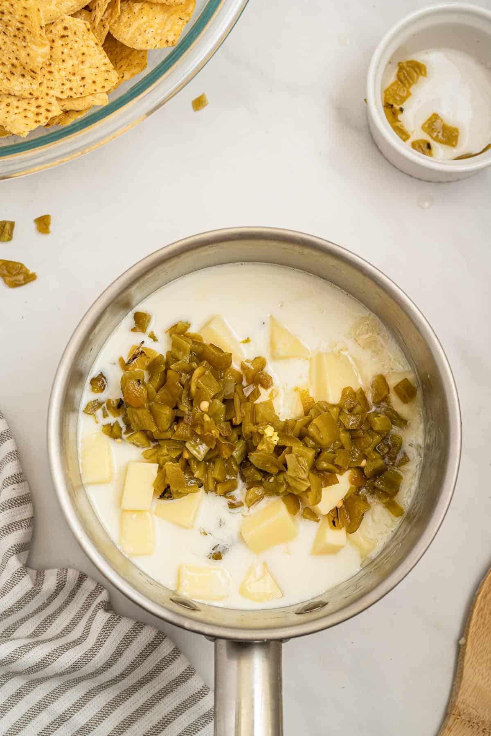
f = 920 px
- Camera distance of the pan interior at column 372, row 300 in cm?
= 44.3
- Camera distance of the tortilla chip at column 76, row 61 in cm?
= 42.4
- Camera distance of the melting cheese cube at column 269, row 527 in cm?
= 42.7
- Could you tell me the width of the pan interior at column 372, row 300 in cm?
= 18.6
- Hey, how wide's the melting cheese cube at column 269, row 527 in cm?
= 2.5
